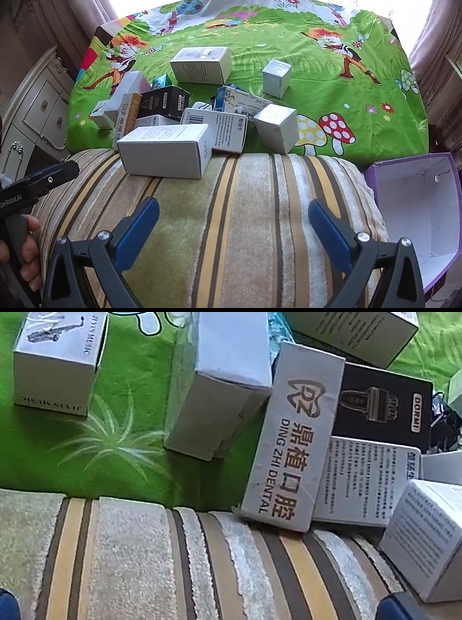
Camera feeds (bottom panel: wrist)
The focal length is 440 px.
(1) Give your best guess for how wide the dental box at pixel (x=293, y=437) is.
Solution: About 3.0 cm.
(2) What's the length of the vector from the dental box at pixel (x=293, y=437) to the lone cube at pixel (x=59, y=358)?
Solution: About 11.0 cm.
